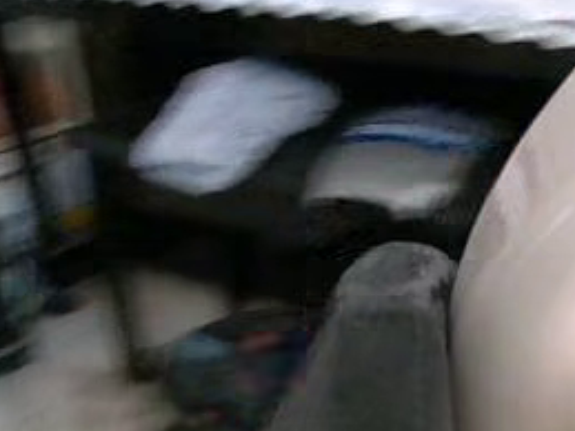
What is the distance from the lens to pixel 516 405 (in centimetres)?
7.2

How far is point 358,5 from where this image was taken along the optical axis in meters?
1.080

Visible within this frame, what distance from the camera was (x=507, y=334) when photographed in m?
0.069

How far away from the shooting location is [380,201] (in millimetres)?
1034

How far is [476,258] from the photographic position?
0.242ft

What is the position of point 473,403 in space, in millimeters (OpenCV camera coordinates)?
(16, 16, 75)

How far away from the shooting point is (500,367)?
0.071 meters

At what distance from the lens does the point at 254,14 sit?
1.198 meters

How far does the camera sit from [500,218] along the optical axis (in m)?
0.071

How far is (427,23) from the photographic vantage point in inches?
40.44
